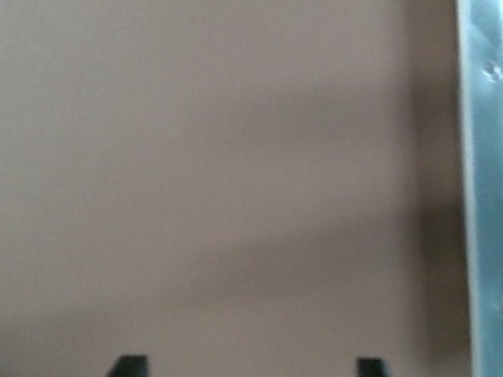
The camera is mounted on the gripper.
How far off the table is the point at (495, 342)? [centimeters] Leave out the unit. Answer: 3.3
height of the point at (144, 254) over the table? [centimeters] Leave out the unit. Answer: 0.0
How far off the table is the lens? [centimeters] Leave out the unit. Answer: 31.8
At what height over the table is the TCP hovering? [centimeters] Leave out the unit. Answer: 17.6
